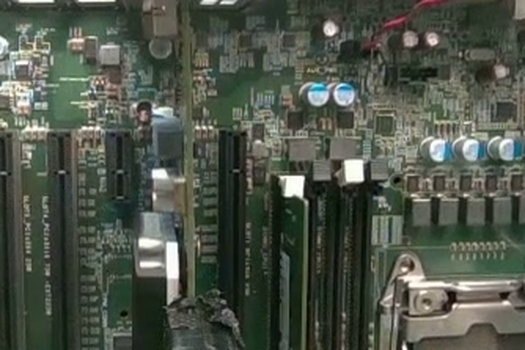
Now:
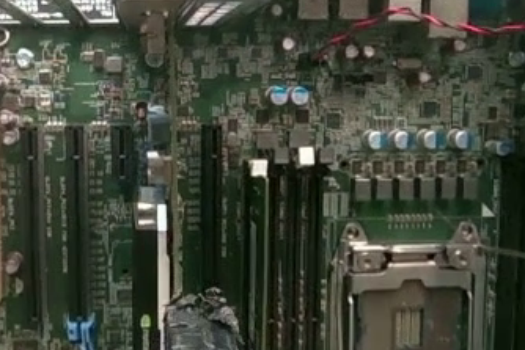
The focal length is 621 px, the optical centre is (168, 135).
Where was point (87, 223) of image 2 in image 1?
[76, 254]
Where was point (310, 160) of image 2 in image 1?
[359, 176]
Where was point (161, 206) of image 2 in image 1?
[171, 241]
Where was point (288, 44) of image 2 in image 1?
[330, 30]
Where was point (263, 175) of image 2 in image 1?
[299, 194]
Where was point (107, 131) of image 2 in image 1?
[101, 138]
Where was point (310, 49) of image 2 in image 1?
[356, 36]
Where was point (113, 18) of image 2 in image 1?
out of view
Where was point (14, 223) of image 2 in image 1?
out of view
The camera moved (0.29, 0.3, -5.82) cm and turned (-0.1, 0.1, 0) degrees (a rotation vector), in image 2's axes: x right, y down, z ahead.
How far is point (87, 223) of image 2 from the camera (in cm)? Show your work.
Match in image 1: (76, 254)
Lens distortion: small
Without the rotation = (76, 254) rotated by (0.1, -0.1, 0) degrees = (75, 253)
Shift in y = 253 - 223 = 30 px
Pixels from centre = 253 - 135 = 118 px
Depth = (focal length * move down - pixels from centre * move ahead) / shift = (621 * 0.3 - 118 * (-5.82)) / 30 = (186.3 - (-686.76)) / 30 = 873.06 / 30 = 29.1 cm
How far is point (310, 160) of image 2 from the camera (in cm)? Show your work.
Match in image 1: (359, 176)
Lens distortion: small
Without the rotation = (359, 176) rotated by (0.1, -0.1, 0) degrees = (358, 175)
Shift in x = 358 - 310 = 48 px
Pixels from centre = 358 - 168 = 190 px
Depth = (focal length * move right - pixels from centre * move ahead) / shift = (621 * 0.29 - 190 * (-5.82)) / 48 = (180.09 - (-1105.8)) / 48 = 1285.89 / 48 = 26.8 cm
